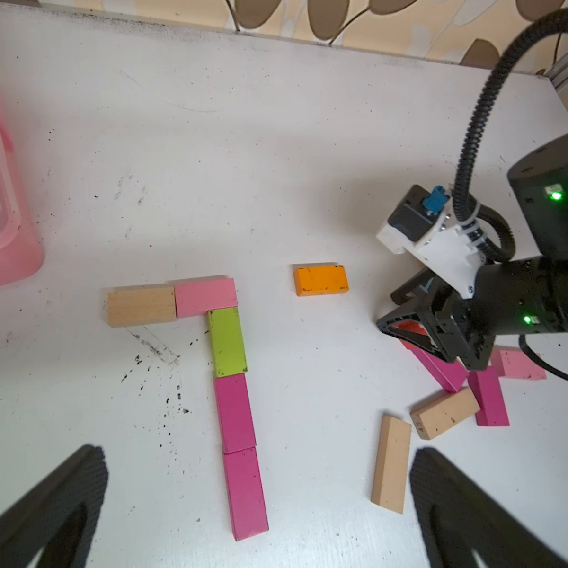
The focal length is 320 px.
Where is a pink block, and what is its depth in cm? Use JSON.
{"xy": [241, 462], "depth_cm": 27.1}
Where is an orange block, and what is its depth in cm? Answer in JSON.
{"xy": [320, 280], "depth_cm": 34.6}
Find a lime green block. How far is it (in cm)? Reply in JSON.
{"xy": [222, 318], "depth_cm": 30.7}
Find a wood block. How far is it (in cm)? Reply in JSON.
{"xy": [392, 462], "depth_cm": 29.9}
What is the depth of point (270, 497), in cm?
27.8
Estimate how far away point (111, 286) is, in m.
0.31
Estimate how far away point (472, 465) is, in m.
0.33
